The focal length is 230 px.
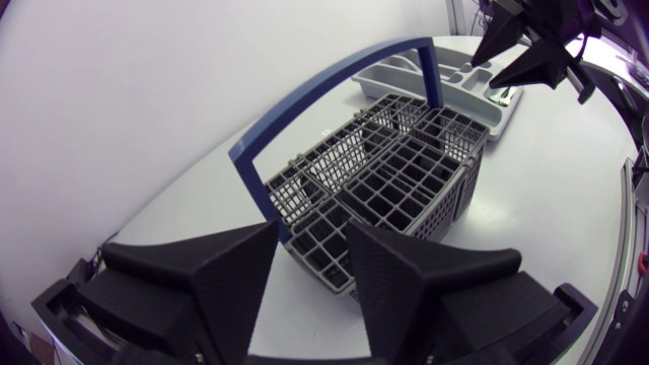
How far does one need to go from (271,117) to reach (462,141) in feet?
0.590

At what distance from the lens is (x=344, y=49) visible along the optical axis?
0.738m

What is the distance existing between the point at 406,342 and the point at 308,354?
0.231m

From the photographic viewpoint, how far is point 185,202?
0.495 m

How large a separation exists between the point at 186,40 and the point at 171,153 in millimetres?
319

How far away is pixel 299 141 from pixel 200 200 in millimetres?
265

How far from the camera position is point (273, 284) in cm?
28.0

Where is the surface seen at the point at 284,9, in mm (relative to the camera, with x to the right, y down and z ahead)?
(-91, -462, 566)

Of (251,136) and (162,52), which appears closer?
(251,136)

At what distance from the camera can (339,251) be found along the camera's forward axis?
0.555ft

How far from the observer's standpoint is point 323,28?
26.06 inches

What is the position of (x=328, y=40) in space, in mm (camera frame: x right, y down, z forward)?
(44, -419, 688)

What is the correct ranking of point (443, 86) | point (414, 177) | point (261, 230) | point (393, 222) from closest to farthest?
1. point (261, 230)
2. point (393, 222)
3. point (414, 177)
4. point (443, 86)

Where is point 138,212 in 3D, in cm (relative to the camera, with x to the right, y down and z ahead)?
(-55.8, 14.9, 55.9)

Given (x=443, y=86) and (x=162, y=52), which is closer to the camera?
(x=443, y=86)

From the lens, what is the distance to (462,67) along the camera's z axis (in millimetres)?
436

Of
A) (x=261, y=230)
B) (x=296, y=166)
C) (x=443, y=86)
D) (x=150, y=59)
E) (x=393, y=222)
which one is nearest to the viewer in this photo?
(x=261, y=230)

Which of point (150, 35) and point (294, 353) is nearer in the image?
point (294, 353)

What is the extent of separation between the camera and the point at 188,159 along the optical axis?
1.987 feet

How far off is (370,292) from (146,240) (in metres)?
0.595

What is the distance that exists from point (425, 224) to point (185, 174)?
2.068 ft

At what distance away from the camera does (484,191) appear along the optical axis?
260 mm

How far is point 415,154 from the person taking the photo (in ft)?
0.659
